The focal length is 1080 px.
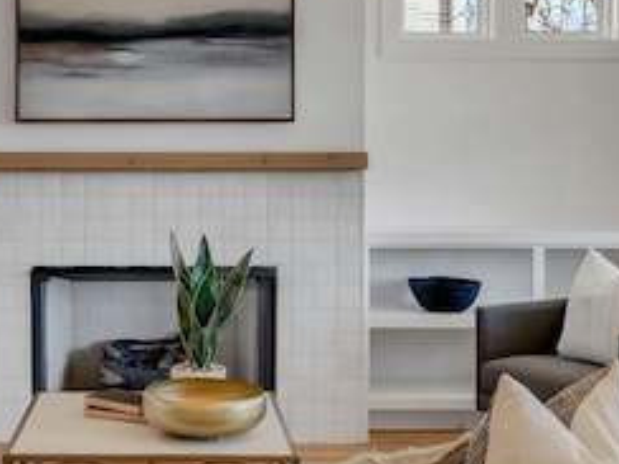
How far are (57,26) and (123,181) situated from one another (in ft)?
2.23

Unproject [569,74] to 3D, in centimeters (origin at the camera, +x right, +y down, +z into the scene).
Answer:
(117, -72, 507)

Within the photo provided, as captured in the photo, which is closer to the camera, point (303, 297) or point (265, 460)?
point (265, 460)

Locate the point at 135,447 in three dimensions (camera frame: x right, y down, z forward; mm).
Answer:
(-444, 547, 2762)

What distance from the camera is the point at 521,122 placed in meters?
5.06

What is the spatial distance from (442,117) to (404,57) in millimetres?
328

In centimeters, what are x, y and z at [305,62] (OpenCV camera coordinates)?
(-2, -69, 435)

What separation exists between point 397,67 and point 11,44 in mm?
1766

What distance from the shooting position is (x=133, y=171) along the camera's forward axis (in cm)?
427

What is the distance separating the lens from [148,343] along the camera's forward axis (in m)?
4.43

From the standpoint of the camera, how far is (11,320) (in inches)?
168

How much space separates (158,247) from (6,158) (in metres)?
0.70

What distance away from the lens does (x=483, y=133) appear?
16.5 ft

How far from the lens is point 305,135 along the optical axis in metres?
4.38

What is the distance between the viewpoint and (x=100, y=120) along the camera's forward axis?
426cm

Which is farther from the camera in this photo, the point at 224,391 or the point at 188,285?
the point at 188,285

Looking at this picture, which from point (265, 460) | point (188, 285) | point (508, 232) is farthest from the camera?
point (508, 232)

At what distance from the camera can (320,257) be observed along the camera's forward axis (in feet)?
14.5

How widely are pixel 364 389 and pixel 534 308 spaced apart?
76cm

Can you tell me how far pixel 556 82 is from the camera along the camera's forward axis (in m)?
5.06

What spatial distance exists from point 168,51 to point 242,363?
133cm

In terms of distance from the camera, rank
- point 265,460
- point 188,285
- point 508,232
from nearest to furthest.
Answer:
point 265,460
point 188,285
point 508,232
